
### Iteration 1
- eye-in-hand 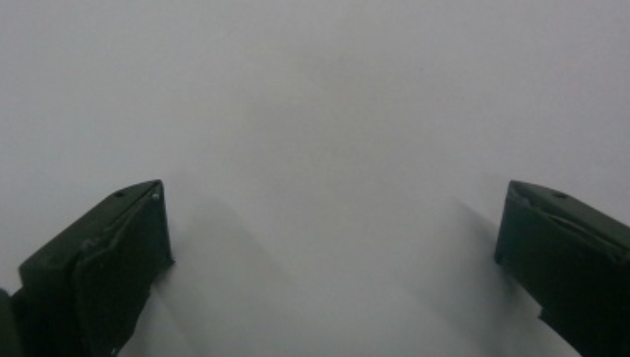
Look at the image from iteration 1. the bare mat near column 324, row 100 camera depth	14 cm.
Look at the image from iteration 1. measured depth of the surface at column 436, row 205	12 cm.

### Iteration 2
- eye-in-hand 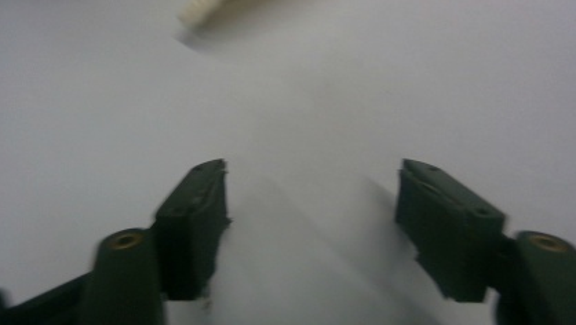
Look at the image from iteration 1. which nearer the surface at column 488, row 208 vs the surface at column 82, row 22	The surface at column 488, row 208.

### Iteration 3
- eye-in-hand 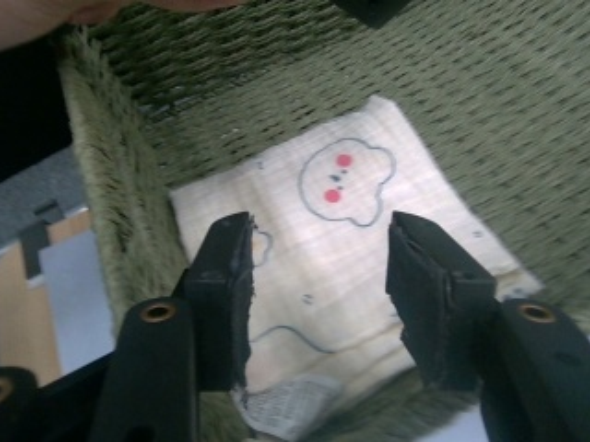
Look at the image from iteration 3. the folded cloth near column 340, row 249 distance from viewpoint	21 cm.
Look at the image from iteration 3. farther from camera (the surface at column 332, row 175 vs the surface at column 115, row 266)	The surface at column 332, row 175.
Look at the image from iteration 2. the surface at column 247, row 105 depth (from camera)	15 cm.
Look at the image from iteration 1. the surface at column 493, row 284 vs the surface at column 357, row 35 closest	The surface at column 493, row 284.
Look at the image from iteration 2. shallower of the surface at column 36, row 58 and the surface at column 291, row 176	The surface at column 291, row 176.
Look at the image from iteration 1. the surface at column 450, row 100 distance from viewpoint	14 cm.
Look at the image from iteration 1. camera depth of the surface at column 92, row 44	14 cm.
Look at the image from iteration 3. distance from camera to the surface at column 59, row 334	24 cm.
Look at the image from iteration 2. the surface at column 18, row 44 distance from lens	16 cm.
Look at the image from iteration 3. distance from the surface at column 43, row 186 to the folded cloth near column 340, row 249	128 cm.
